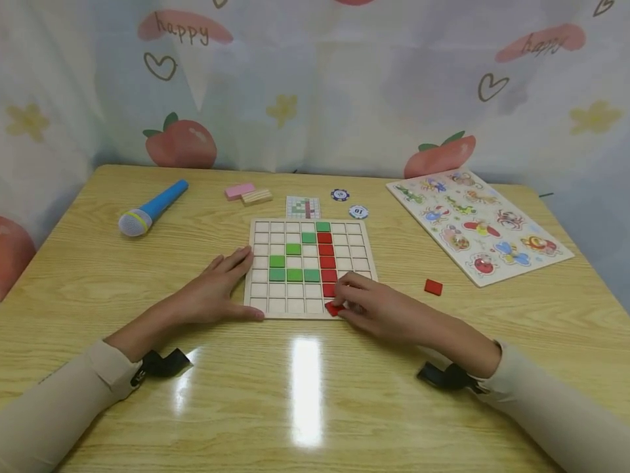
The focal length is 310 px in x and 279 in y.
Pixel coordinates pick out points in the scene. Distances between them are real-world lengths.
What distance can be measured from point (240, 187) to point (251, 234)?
143 millimetres

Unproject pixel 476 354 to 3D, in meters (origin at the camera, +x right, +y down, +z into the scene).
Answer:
(0.183, 0.151, 0.378)

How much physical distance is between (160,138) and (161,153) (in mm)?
41

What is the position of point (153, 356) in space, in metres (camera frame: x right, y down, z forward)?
(-0.215, 0.179, 0.386)

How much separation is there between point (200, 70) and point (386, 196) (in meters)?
0.452

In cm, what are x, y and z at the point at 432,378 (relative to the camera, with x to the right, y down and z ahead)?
(15.4, 20.9, 42.9)

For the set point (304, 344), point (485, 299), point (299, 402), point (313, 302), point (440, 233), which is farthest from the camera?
point (440, 233)

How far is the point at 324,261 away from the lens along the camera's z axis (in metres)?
0.540

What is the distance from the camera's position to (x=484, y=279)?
1.860 ft

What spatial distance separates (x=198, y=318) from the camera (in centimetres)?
39.2

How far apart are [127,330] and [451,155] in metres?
0.728

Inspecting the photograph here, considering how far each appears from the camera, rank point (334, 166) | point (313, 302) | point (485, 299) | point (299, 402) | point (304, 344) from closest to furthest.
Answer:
point (299, 402) < point (304, 344) < point (313, 302) < point (485, 299) < point (334, 166)

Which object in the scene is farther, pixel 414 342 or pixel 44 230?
pixel 44 230

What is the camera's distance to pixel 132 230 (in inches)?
20.12

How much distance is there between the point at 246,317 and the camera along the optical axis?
0.438 meters

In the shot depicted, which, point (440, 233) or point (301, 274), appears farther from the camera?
point (440, 233)

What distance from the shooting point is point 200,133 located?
0.637 meters

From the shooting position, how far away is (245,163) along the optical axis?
0.676m

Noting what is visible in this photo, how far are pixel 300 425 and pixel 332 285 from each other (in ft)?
0.723

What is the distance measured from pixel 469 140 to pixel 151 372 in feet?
2.504

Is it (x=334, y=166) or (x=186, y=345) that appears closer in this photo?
(x=186, y=345)

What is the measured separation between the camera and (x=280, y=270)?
52.1 centimetres

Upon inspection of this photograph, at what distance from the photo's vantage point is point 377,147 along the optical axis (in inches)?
26.48
